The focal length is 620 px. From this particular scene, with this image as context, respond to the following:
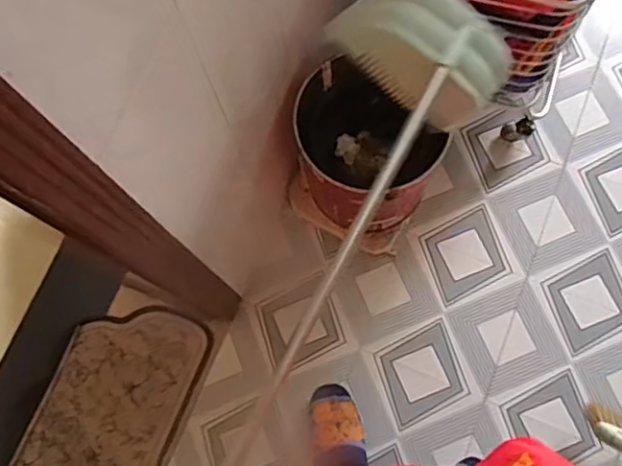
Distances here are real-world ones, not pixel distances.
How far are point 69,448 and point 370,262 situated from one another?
81.9 cm

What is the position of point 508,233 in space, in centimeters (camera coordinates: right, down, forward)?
(47.8, 0.1, 150.0)

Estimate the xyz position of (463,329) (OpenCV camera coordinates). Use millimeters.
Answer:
(355, 225, 1446)

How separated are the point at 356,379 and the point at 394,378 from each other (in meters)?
0.087

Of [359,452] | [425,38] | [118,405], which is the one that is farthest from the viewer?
[118,405]

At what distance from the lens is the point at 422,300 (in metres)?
1.466

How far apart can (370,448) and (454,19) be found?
0.927 metres

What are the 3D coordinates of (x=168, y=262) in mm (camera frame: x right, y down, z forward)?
(-205, 42, 888)

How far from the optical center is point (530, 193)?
151.4cm

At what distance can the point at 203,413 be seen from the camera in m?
1.420

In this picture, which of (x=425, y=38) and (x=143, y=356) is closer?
(x=425, y=38)

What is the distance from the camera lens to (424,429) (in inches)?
54.60

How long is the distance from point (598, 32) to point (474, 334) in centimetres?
86.3

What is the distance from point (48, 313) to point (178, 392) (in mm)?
373

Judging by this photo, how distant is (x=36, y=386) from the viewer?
1469 millimetres

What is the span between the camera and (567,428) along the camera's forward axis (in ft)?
4.491

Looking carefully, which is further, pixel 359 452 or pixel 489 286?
pixel 489 286

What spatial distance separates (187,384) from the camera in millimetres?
1446

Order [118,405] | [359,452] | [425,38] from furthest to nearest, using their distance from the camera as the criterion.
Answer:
[118,405]
[359,452]
[425,38]

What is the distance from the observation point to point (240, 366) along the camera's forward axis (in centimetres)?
143.6

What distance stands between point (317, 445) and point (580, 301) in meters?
0.705

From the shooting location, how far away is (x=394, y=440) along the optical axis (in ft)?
4.512

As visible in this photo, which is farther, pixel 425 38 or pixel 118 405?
pixel 118 405
